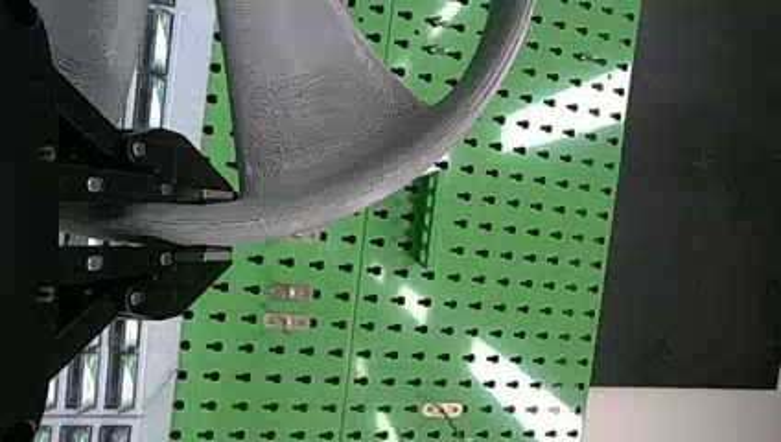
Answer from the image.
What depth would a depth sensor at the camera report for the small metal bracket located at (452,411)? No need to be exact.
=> 74 centimeters
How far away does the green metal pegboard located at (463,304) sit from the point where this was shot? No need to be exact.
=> 74 centimeters
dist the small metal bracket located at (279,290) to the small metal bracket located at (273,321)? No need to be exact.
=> 5 centimeters
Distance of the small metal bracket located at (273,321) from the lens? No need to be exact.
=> 66 centimeters
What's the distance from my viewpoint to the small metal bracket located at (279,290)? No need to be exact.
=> 66 centimeters
